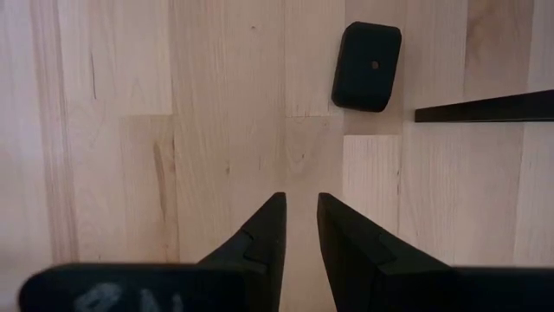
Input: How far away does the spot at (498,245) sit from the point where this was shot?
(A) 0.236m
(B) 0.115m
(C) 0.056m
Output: A
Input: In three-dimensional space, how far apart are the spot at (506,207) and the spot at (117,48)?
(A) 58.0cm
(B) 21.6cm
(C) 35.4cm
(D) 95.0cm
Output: C
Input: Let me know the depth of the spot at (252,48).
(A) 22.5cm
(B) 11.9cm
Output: A
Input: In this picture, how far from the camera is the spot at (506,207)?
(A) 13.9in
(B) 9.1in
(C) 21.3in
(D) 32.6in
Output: B
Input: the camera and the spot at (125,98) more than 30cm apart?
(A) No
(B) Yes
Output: A
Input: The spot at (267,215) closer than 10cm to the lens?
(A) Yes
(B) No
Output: A
